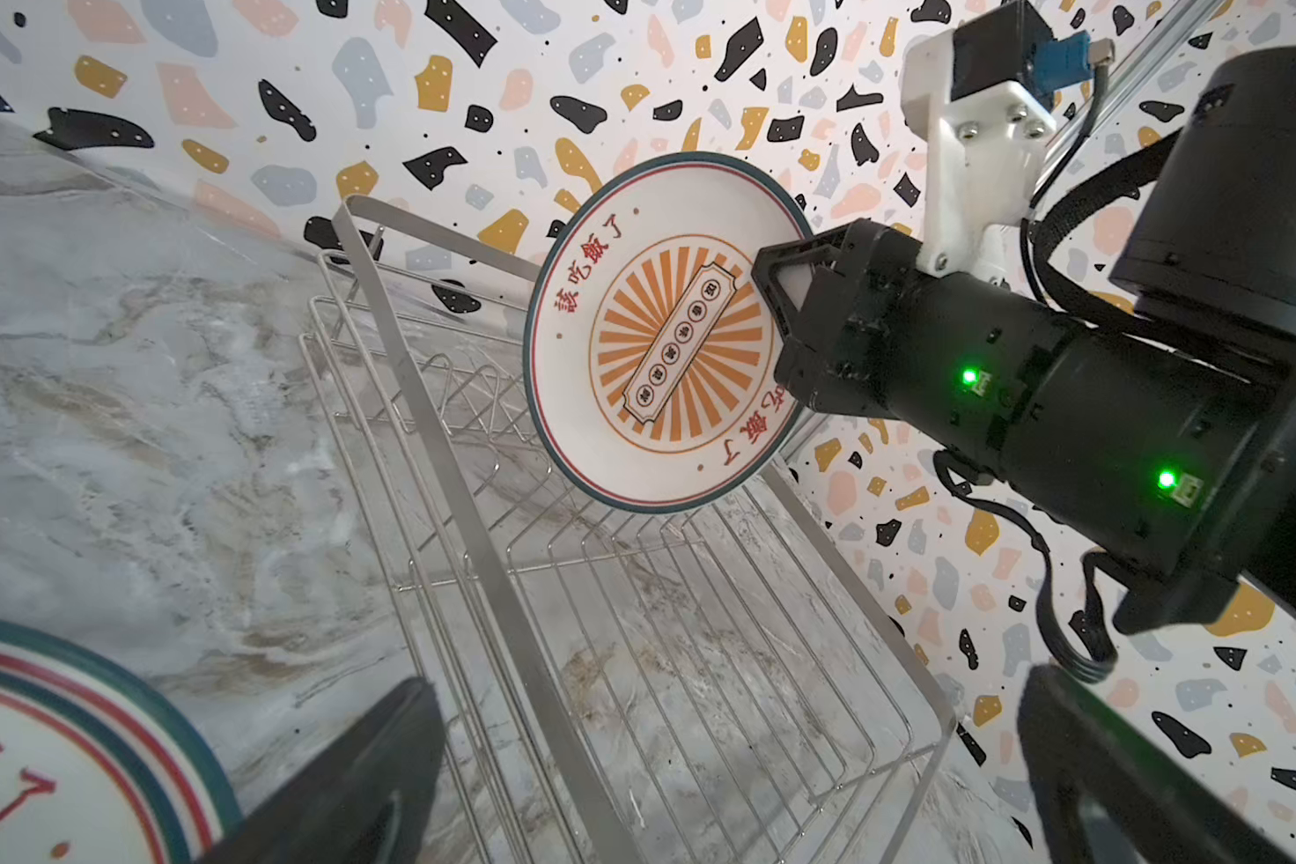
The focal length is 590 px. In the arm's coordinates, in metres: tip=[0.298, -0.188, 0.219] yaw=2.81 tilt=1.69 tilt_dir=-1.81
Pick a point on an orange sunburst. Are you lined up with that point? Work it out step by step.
Orange sunburst: at (672, 339)
Going straight down, the gripper lands: below the picture
Gap right in the picture: about -0.017 m
Gap up in the picture: about 0.232 m
Picture right, in the arm's axes = (cos(yaw), sin(yaw)) = (cos(2.81), sin(2.81)) = (-0.946, 0.326)
Picture up, in the arm's axes = (-sin(yaw), cos(yaw)) = (-0.326, -0.946)
Move = gap right * picture right + gap up * picture up = -0.017 * (-0.946, 0.326) + 0.232 * (-0.326, -0.946) = (-0.060, -0.225) m
Target = tip + move = (0.298, -0.188) + (-0.060, -0.225) = (0.238, -0.413) m
Distance to move = sqrt((-0.060)^2 + (-0.225)^2) = 0.233 m
Lined up (within 0.02 m)? 0.233 >= 0.02, so no
